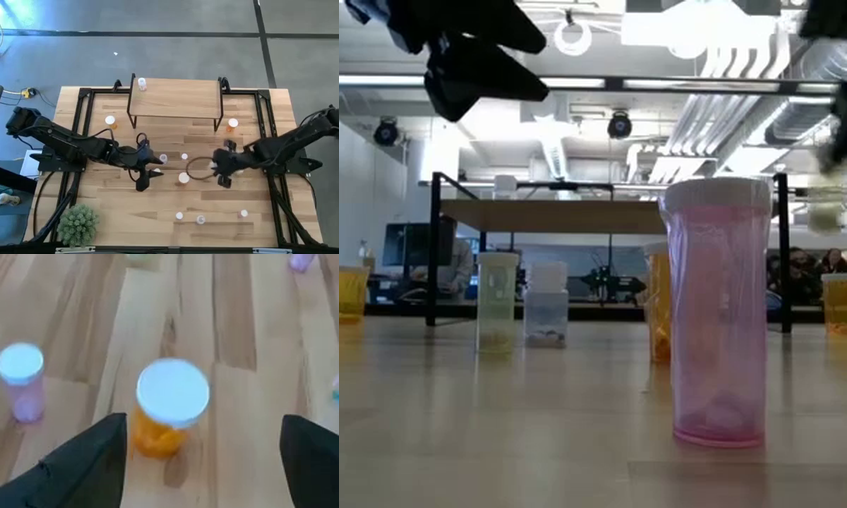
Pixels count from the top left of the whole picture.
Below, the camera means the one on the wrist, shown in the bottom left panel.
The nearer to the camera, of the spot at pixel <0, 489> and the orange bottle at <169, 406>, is the spot at pixel <0, 489>.
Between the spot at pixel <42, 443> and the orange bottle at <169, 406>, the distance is 10.1 cm.
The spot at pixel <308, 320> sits 40.1 cm from the camera.
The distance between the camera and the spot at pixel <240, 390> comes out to 33.7 cm.
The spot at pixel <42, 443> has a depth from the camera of 28.0 cm.
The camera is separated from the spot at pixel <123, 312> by 36.1 cm.
